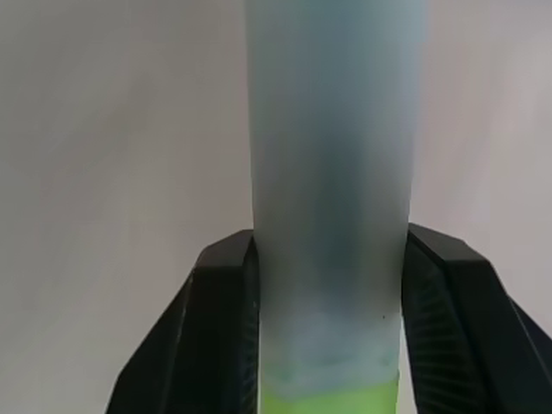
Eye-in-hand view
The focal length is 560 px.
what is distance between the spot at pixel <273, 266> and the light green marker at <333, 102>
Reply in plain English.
Close to 2.7 centimetres.
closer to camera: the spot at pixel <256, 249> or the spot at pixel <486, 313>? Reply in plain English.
The spot at pixel <486, 313> is nearer.
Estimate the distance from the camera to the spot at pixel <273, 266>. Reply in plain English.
The camera is 8.7 centimetres from the spot at pixel <273, 266>.
